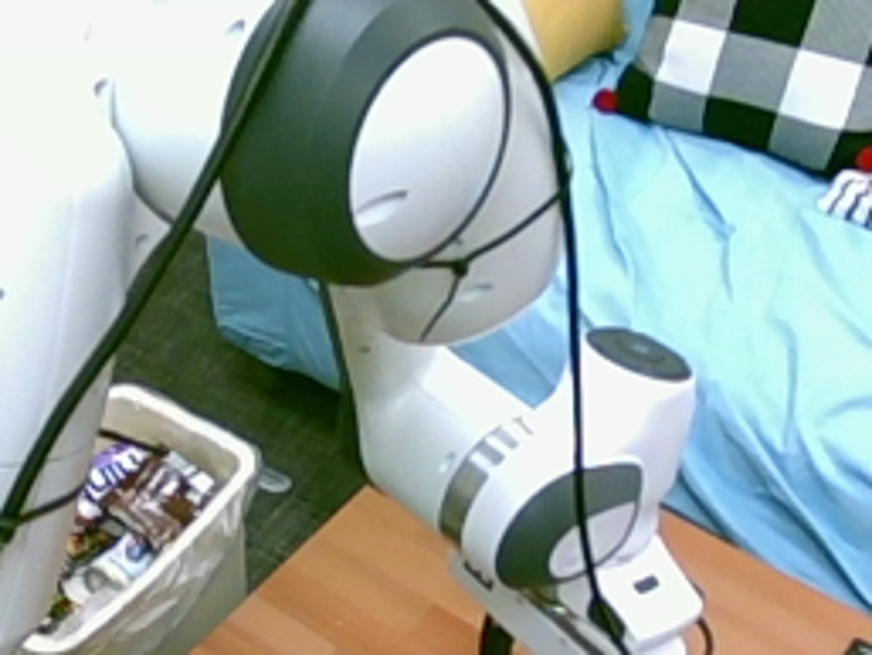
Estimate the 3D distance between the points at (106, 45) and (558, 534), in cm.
41.1
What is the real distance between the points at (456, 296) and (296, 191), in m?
0.195
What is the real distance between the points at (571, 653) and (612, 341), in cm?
23.0
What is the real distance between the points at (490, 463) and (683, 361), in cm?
13.8
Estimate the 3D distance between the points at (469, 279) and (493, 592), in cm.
43.2
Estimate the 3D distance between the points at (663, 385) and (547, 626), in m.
0.216
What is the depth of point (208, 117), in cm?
39.3
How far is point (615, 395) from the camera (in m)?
0.764
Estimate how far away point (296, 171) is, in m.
0.379
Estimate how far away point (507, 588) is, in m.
0.940
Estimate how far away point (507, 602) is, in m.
0.944
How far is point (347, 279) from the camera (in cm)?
40.9
